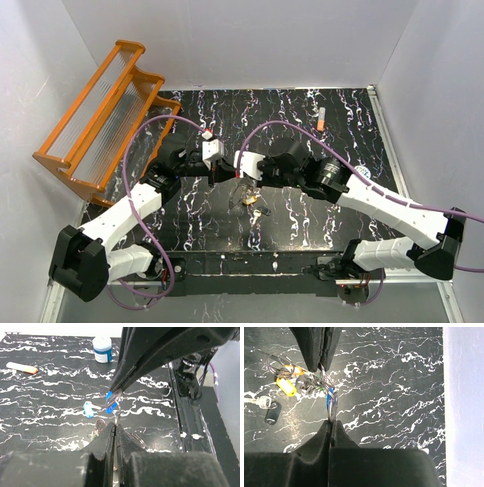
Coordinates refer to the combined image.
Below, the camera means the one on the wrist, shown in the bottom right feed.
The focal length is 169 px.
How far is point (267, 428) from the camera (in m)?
0.328
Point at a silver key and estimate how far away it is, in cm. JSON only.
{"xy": [260, 401], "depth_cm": 31.5}
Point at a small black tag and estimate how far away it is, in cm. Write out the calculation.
Position in the image: (271, 412)
Opposite edges: (268, 424), (277, 401)
Span in pixels = √((277 - 268)² + (424 - 401)²) = 25 px
Physical span ≈ 4.8 cm
Distance from the camera = focal length · physical span / span in pixels = 169 · 4.8 / 25 = 32.4 cm
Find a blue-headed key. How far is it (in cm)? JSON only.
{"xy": [328, 398], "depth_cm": 13.8}
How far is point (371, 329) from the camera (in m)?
0.414
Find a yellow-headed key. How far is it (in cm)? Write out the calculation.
Position in the image: (286, 387)
Opposite edges: (278, 377), (294, 395)
Span in pixels = √((294 - 278)² + (395 - 377)²) = 24 px
Physical span ≈ 4.7 cm
Distance from the camera = focal length · physical span / span in pixels = 169 · 4.7 / 24 = 33.1 cm
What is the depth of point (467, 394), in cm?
55.4
